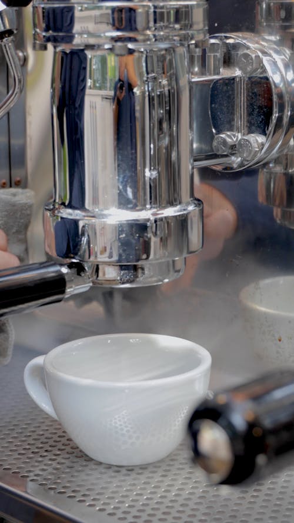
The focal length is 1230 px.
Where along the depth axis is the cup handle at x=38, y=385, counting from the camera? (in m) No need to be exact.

Along the camera's viewing axis, the cup handle at x=38, y=385 is 0.69 metres out.

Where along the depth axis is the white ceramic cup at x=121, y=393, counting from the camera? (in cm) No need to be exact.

The z-distance from the camera to the white ceramic cup at x=121, y=393 is 62 centimetres.

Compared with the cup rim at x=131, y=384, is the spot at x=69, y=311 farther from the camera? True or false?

True

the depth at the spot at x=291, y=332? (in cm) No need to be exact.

Measured from the camera, the spot at x=291, y=332 is 71 centimetres away.

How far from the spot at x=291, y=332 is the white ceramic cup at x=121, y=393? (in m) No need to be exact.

The spot at x=291, y=332 lies at a distance from the white ceramic cup at x=121, y=393 of about 0.13 metres.

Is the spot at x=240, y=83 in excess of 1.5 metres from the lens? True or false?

False

